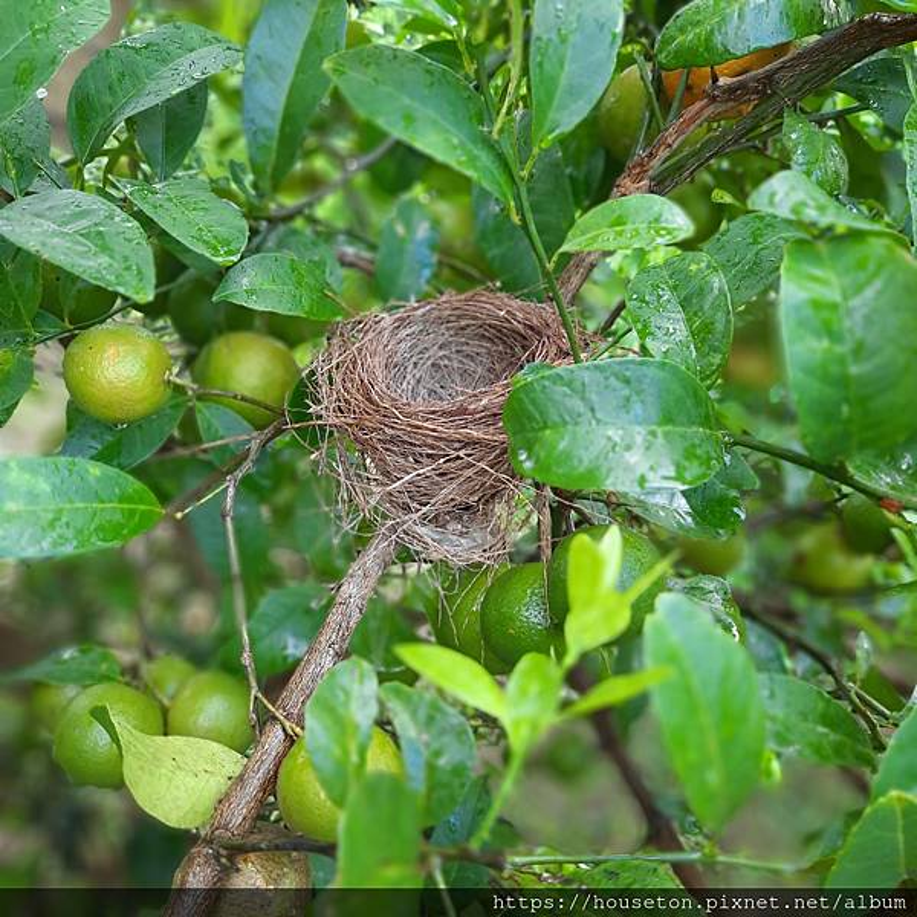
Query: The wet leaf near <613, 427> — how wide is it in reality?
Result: Close to 3.8 cm.
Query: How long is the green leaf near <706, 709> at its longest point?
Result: I'd guess 5.7 cm.
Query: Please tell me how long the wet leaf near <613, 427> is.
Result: Looks like 6.3 cm.
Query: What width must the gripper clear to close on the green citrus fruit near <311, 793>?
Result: I'd say 4.0 cm.
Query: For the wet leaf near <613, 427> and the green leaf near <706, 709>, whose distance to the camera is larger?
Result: The wet leaf, by depth.
